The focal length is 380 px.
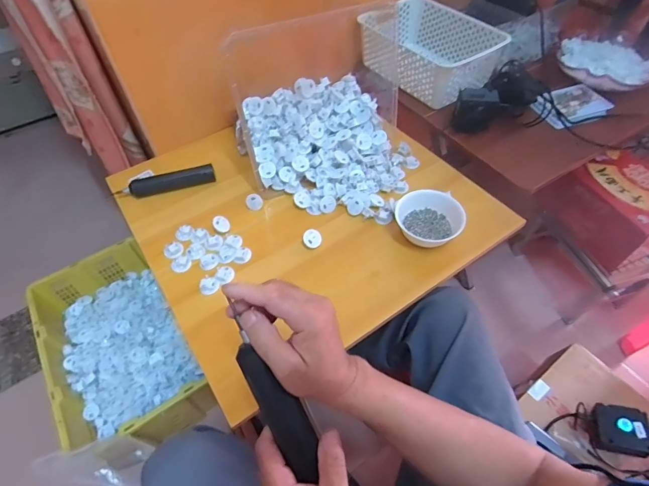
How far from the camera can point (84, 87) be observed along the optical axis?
2.608 feet

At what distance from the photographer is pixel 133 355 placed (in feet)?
2.827

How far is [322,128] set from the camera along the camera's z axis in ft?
2.509

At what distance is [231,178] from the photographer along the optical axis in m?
0.789

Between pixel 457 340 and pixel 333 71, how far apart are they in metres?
0.706

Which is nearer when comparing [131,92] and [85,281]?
[131,92]

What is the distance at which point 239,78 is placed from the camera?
842mm

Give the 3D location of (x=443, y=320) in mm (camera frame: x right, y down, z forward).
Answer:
(189, 123, 608)

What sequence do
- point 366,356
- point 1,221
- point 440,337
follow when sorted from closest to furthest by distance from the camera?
point 440,337 → point 366,356 → point 1,221

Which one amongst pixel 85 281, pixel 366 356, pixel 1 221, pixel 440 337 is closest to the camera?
pixel 440 337

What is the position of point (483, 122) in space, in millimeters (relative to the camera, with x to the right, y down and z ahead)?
(350, -264, 840)

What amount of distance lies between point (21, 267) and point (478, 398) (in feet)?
7.301

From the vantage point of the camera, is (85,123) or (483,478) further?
(85,123)

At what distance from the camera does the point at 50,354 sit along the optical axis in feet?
2.753

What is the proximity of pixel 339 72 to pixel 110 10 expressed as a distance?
19.86 inches

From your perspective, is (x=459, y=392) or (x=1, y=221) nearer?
(x=459, y=392)

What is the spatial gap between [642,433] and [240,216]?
0.821 metres

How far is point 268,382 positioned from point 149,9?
0.760 metres

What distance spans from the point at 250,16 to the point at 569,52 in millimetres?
745

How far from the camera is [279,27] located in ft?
2.674

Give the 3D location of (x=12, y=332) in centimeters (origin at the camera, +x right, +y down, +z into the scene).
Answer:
(-90.9, 26.2, 111.7)

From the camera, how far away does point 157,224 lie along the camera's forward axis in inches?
29.36

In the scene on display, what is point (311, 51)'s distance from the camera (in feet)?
2.932
